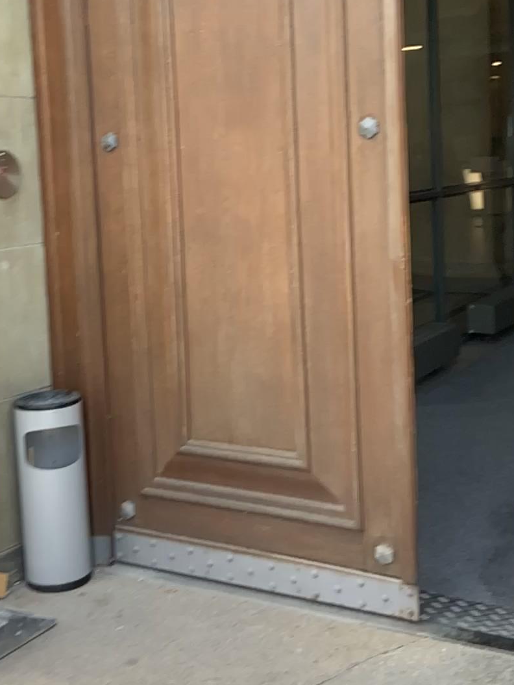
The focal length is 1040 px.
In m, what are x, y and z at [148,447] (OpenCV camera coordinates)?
(-0.37, 0.35, 3.58)

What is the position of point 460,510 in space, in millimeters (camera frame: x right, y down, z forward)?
(807, 659, 4231)

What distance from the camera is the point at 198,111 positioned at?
10.7 feet

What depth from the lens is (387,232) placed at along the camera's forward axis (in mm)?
3010

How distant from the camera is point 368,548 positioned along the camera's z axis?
3.23m

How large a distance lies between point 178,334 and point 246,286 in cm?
32

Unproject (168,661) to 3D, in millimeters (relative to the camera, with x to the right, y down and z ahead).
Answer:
(-248, 886, 3006)

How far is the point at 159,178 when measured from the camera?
3.38 meters

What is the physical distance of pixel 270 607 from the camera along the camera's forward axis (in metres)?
3.34

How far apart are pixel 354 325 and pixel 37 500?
1167 mm

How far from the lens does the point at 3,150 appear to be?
343cm

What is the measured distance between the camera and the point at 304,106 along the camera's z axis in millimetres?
3056

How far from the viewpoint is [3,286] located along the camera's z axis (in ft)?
11.4

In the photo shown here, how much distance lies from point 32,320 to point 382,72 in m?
1.47

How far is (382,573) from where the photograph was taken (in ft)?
10.6
